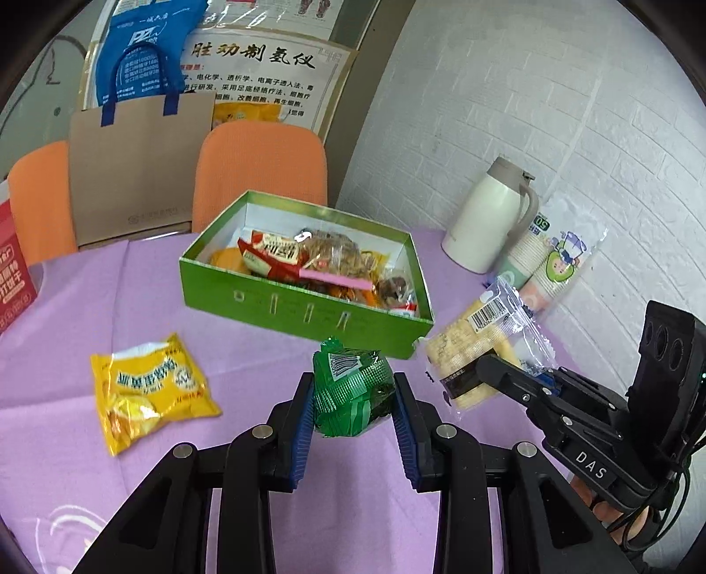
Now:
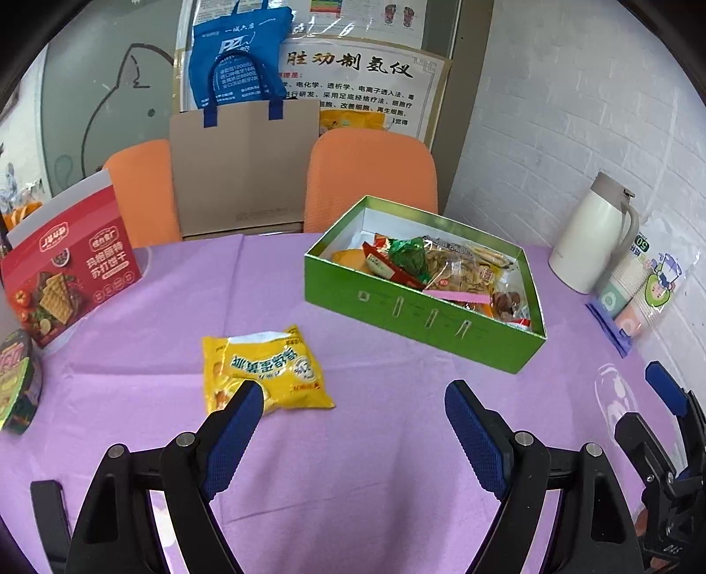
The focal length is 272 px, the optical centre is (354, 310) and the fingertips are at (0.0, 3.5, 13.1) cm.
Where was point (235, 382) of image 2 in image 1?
[122, 399]
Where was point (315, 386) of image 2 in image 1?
[198, 394]
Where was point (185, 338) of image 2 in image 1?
[81, 357]
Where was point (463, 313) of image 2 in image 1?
[340, 305]
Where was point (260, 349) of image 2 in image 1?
[142, 362]
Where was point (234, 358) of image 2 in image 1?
[119, 375]
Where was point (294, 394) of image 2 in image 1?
[179, 405]
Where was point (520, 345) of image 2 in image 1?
[404, 332]
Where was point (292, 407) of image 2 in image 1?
[181, 419]
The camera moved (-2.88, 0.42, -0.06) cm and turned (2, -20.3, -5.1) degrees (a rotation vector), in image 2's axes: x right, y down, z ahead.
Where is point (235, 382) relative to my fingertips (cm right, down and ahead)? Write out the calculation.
Match in image 1: (122, 399)
Lens distortion: too large to triangulate
Estimated depth ~ 20.3 cm
Right of the camera ~ -9.8 cm
Down from the camera ~ 5.9 cm
From the fingertips = (right, down, depth) - fingertips = (-9.8, 5.9, 20.3) - (0.0, 3.5, 13.1) = (-9.8, 2.4, 7.2) cm
Between the fingers? no
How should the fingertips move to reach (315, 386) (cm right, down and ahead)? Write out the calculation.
Match in image 1: (198, 394)
Lens distortion: too large to triangulate
Estimated depth ~ 22.9 cm
Right of the camera ~ -3.4 cm
Down from the camera ~ 6.6 cm
From the fingertips = (right, down, depth) - fingertips = (-3.4, 6.6, 22.9) - (0.0, 3.5, 13.1) = (-3.4, 3.1, 9.8) cm
Between the fingers? no
